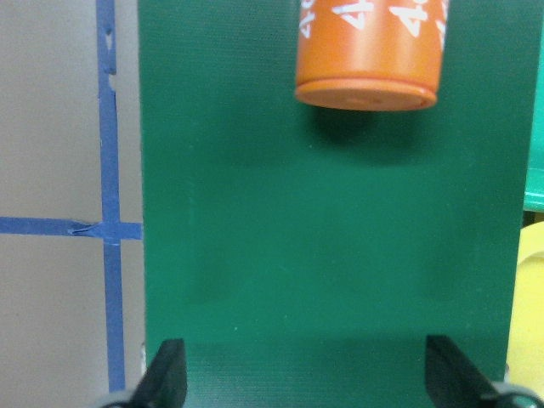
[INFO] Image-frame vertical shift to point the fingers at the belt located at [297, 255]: up
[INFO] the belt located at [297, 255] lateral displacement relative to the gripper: left: 2 millimetres
